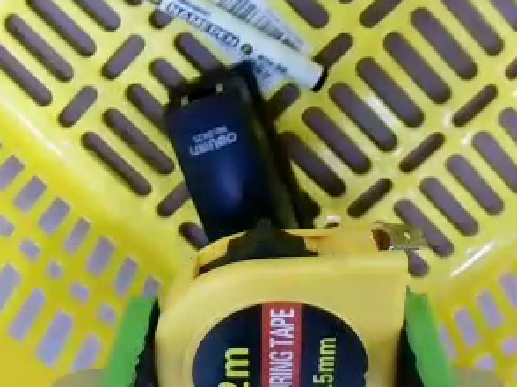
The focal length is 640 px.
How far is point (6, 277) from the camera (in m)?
0.192
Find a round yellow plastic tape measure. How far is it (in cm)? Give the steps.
Location: (276, 345)
Edges: (157, 343), (398, 343)
Apparent size = 398 - 157 = 241 px
Physical size ≈ 4.9 cm
Depth = focal length * physical size / apparent size = 640 * 4.9 / 241 = 13.0 cm
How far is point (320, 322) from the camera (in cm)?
12.1
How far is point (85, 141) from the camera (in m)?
0.248
